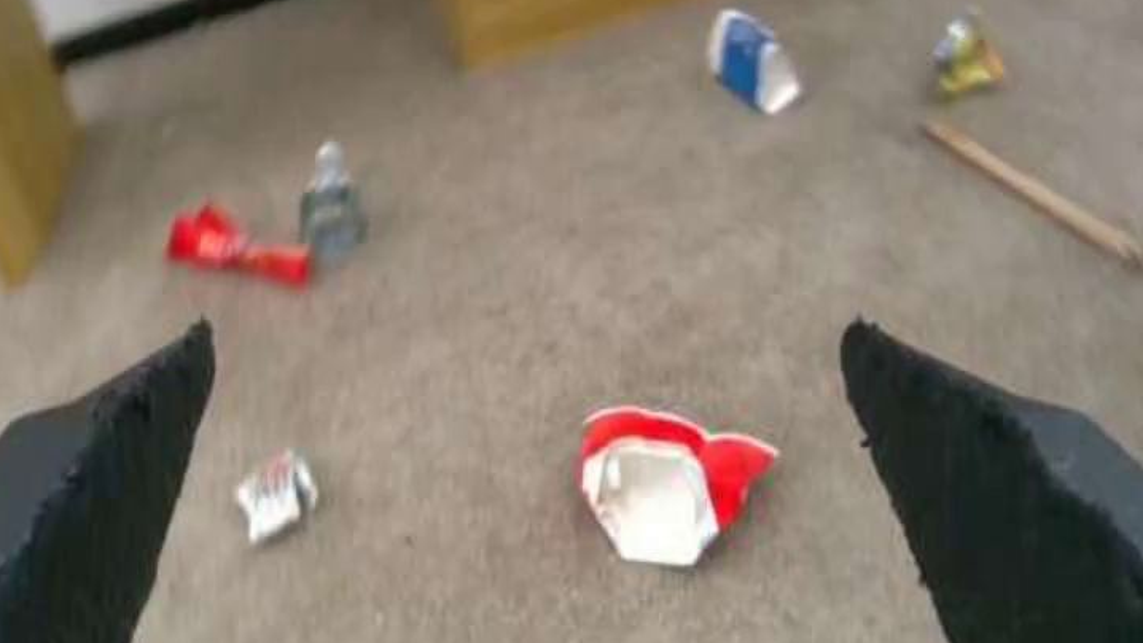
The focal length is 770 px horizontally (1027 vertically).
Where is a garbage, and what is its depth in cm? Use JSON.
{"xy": [667, 483], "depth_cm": 55.9}
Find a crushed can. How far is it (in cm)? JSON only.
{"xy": [333, 225], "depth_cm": 89.0}
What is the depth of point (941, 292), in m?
0.694
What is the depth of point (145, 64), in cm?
140.2
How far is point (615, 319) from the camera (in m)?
0.752
